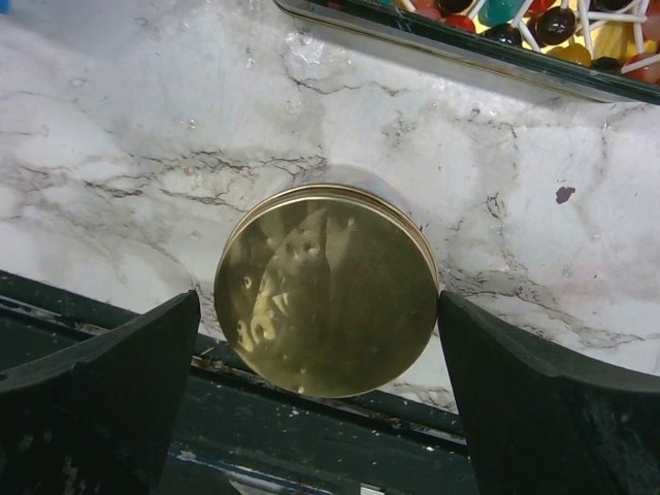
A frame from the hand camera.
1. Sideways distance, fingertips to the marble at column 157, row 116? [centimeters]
7.9 centimeters to the left, approximately.
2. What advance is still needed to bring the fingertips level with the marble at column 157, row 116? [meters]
About 0.094 meters, forward only.
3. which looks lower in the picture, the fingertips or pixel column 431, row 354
In the picture, pixel column 431, row 354 appears lower than the fingertips.
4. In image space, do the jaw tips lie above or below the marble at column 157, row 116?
In the photo, the jaw tips are below the marble at column 157, row 116.
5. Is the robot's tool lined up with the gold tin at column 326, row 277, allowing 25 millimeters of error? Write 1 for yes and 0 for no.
1
